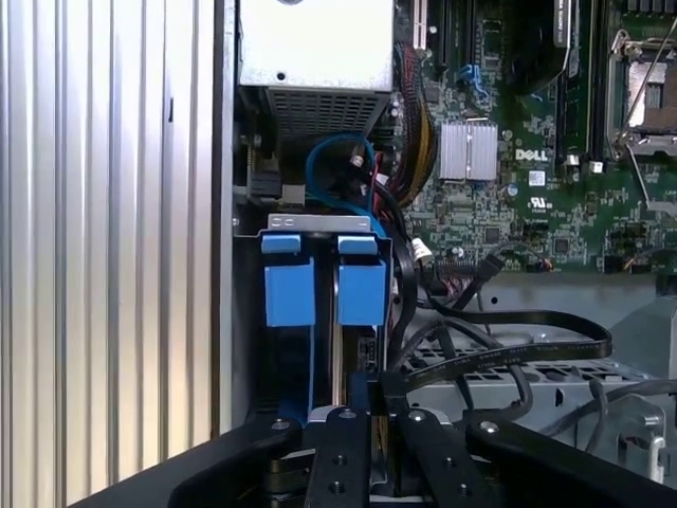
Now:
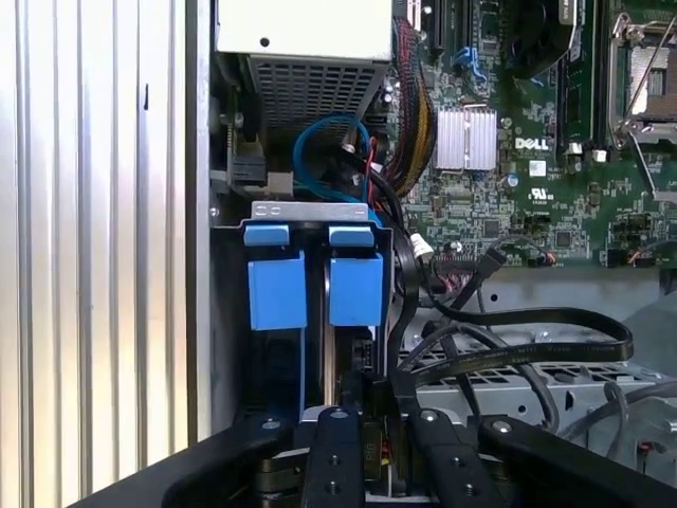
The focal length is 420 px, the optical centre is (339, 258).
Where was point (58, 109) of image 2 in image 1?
[92, 121]
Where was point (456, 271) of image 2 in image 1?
[457, 275]
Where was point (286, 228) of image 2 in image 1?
[298, 237]
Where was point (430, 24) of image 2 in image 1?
[434, 43]
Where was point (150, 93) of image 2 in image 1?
[175, 107]
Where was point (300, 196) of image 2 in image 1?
[312, 206]
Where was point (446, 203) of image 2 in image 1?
[449, 211]
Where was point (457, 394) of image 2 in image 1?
[453, 389]
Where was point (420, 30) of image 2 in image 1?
[425, 48]
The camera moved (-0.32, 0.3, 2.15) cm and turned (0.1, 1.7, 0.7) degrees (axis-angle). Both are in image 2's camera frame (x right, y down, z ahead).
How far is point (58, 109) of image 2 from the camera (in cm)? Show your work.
Same point in image 1: (92, 121)
Lens distortion: small
With the camera's turn undone = (92, 121) rotated by (-0.1, -1.7, -0.7) degrees = (73, 122)
Shift in x = 73 - 58 = 15 px
Pixels from centre = 73 - 339 = -266 px
Depth = (focal length * move right - pixels from centre * move ahead) / shift = (420 * (-0.32) - (-266) * 2.15) / 15 = (-134.4 - (-571.9)) / 15 = 437.5 / 15 = 29.2 cm
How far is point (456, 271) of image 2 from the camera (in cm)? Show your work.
Same point in image 1: (457, 275)
Lens distortion: small
With the camera's turn undone = (457, 275) rotated by (-0.1, -1.7, -0.7) degrees = (444, 274)
Shift in x = 444 - 456 = -12 px
Pixels from centre = 444 - 339 = 105 px
Depth = (focal length * move right - pixels from centre * move ahead) / shift = (420 * (-0.32) - 105 * 2.15) / (-12) = (-134.4 - 225.75) / (-12) = -360.15 / (-12) = 30.0 cm
